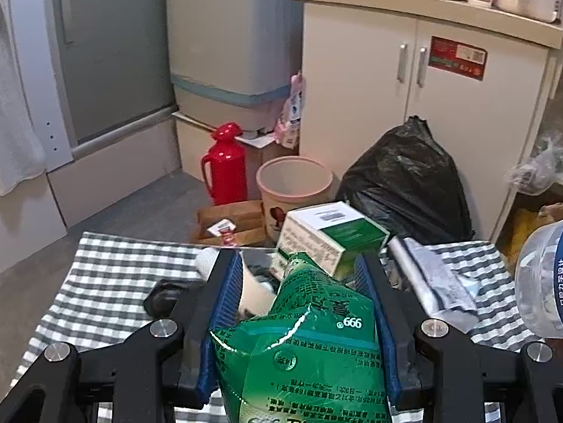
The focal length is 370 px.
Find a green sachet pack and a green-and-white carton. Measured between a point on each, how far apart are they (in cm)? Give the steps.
Green sachet pack: pixel (302, 369), depth ≈ 7.3 cm
Green-and-white carton: pixel (332, 233), depth ≈ 34.5 cm
Difference across the image ≈ 3.7 cm
Depth difference = 34.5 − 7.3 = 27.2 cm
Straight-line distance = √(difference across the image² + depth difference²) = √(3.7² + 27.2²) = 27.5 cm
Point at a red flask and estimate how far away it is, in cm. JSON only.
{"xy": [227, 155], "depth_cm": 110.4}
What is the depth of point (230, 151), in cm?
110.8
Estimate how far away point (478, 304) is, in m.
0.37
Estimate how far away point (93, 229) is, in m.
1.20
